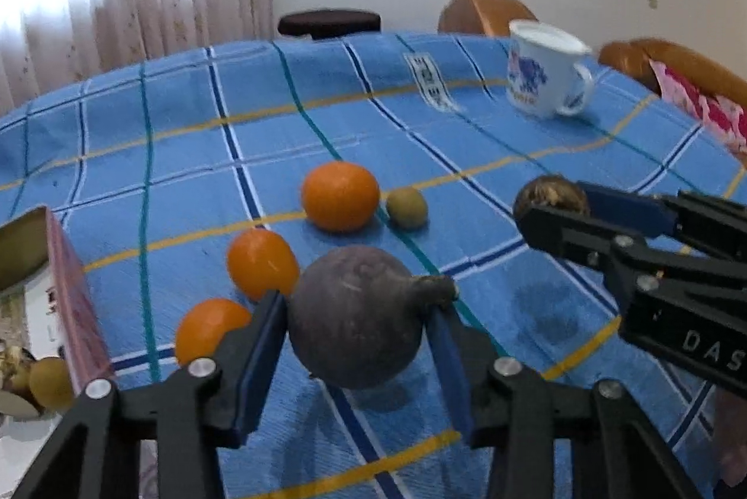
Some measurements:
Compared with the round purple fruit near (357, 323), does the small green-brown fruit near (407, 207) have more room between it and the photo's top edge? No.
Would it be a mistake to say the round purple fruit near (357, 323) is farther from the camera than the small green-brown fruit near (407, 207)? Yes.
